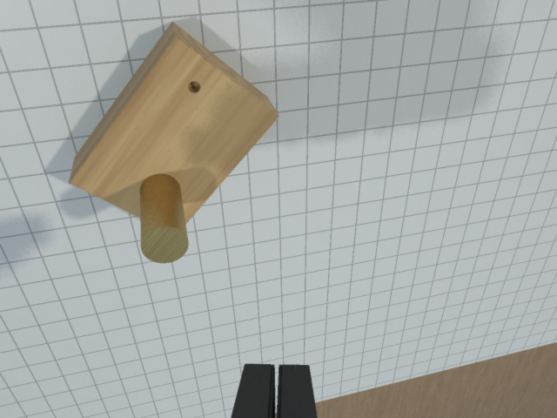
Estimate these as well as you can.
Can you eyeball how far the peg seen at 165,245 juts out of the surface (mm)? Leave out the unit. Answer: 41
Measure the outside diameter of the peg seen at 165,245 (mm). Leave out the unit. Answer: 18
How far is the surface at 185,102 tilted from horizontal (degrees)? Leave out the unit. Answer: 0
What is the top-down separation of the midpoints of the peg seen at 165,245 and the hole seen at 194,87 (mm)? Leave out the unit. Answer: 52
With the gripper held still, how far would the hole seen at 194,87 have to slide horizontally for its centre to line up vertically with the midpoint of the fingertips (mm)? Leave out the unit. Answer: 40
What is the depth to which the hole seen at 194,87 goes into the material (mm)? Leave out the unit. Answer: 6
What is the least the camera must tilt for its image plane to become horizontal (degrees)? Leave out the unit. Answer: 37
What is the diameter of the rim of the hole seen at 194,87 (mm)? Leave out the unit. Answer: 5
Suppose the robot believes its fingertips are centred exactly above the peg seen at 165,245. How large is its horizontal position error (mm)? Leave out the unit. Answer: 28
